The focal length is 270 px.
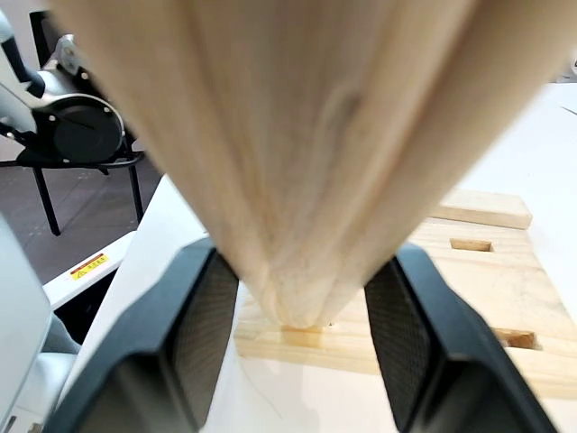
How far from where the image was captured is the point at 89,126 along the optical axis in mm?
246

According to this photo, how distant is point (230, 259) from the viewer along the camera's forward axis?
3.00 inches

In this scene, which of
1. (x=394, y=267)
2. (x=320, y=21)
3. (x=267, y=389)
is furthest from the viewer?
(x=267, y=389)

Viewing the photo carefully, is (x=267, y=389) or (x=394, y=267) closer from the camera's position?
(x=394, y=267)

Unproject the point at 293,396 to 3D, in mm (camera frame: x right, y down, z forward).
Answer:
(0, 110, 179)

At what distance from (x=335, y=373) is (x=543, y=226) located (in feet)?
0.897

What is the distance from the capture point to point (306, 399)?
17.8 cm

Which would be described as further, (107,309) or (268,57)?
(107,309)

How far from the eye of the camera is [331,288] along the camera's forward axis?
3.28 inches

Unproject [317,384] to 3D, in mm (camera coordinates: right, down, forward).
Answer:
(16, 104, 183)

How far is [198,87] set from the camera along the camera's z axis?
0.156 ft

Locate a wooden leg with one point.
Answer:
(297, 135)

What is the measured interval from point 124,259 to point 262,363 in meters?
0.181

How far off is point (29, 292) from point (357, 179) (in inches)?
8.89

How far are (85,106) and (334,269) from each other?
27.5 centimetres

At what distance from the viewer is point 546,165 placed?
37.0cm

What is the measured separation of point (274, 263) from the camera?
75 mm

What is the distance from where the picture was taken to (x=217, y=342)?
2.85 inches
